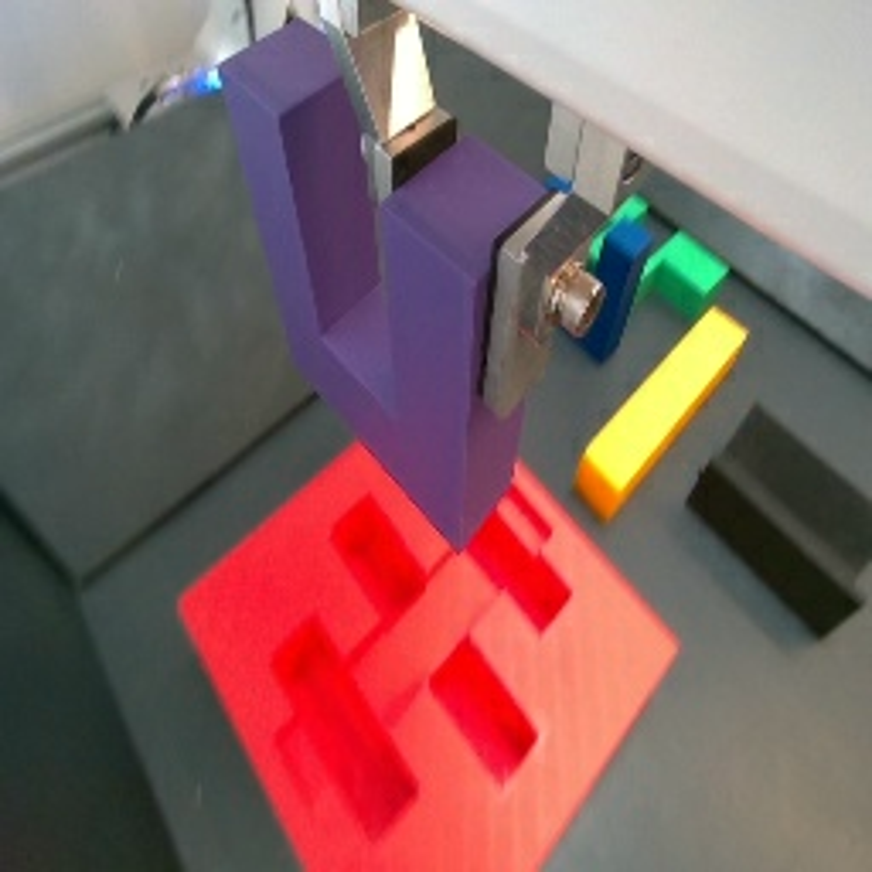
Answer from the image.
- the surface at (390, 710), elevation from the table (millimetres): 43
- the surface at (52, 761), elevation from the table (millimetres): 67
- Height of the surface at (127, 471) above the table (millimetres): 32
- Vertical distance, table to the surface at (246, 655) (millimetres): 53
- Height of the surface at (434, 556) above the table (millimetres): 53
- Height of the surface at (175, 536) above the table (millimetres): 0
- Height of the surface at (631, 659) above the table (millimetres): 53
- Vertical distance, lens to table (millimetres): 379
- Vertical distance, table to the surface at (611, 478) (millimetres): 36
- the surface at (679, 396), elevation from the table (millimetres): 36
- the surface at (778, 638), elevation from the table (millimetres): 0
